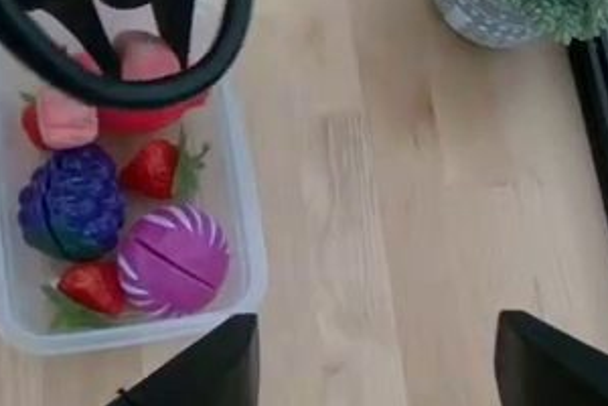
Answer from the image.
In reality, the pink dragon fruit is 5.1cm wide.
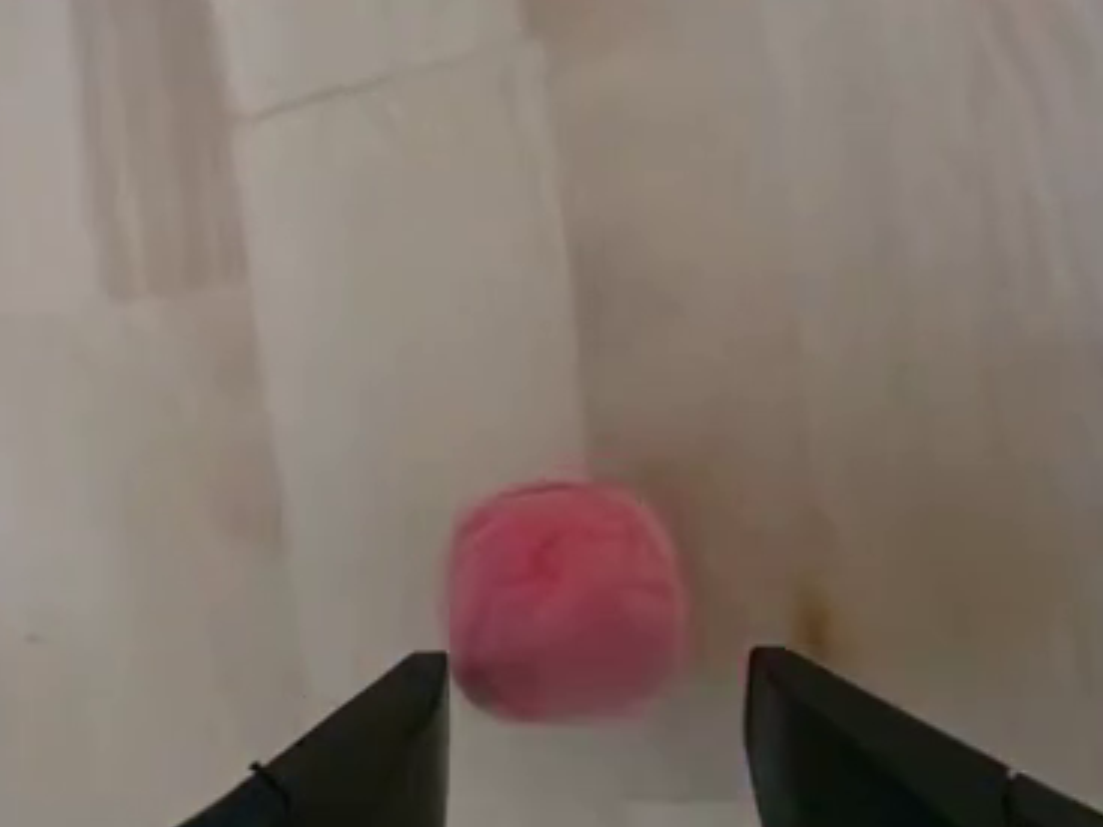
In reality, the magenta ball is 2.8cm wide.
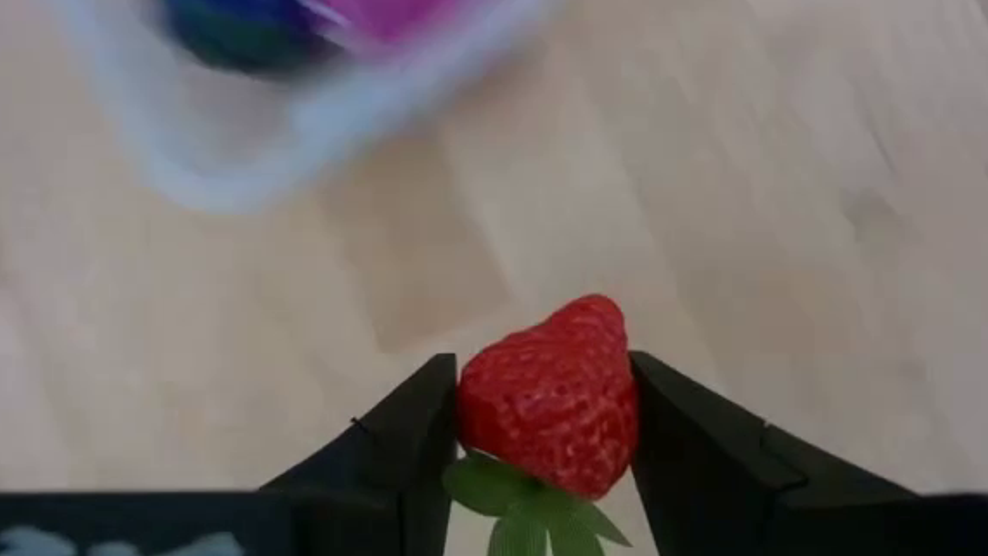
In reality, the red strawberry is 2.6cm wide.
